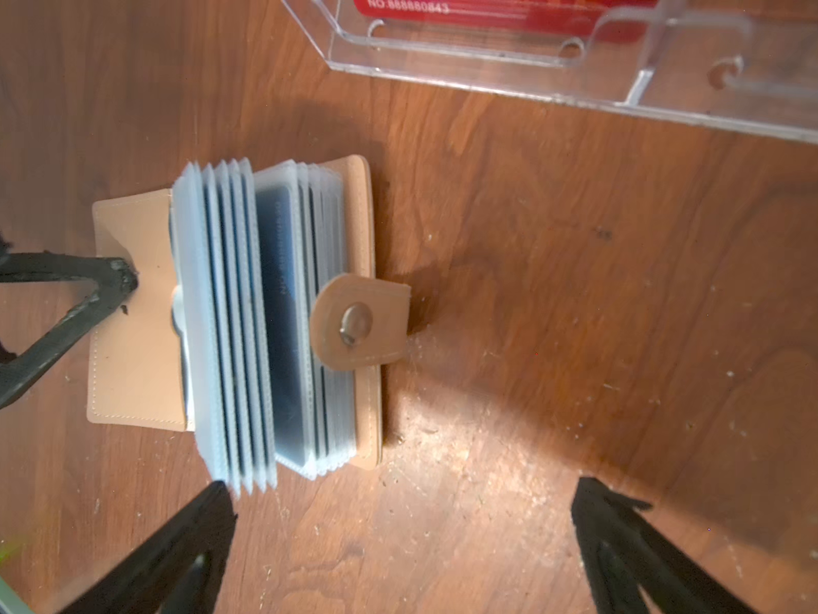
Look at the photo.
From the end effector fingertips to the beige card holder seen at column 136, row 367 it is 0.164 meters.
